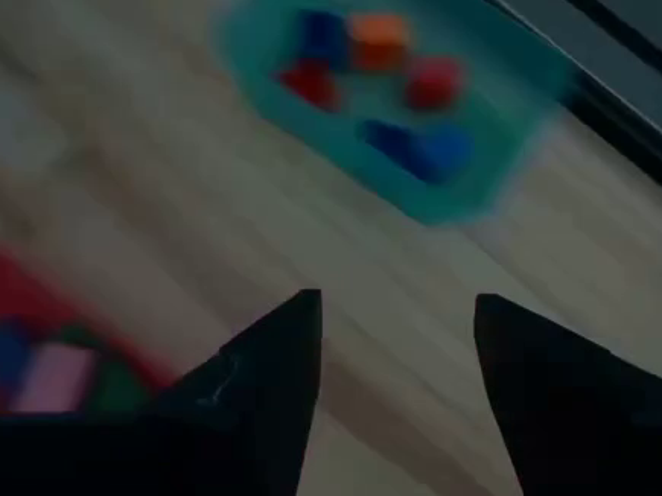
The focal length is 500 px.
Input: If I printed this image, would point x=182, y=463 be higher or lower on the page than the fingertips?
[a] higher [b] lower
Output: [b]
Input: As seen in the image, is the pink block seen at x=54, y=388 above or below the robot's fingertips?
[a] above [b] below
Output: [b]
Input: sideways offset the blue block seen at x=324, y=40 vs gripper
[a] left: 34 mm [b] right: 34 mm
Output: [a]
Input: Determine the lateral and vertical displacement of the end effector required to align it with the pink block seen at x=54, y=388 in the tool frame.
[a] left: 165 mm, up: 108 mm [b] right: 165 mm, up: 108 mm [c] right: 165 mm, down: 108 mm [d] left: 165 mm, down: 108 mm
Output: [d]
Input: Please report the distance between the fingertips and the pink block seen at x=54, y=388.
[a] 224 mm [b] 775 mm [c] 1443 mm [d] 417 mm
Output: [a]
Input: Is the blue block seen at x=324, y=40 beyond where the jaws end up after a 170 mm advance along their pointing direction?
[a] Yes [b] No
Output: [a]
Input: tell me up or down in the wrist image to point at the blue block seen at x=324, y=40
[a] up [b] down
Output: [a]
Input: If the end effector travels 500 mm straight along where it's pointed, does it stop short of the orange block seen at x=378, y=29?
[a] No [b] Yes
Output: [a]
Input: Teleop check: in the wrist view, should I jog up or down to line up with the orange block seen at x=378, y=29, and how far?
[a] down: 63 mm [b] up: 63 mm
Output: [b]
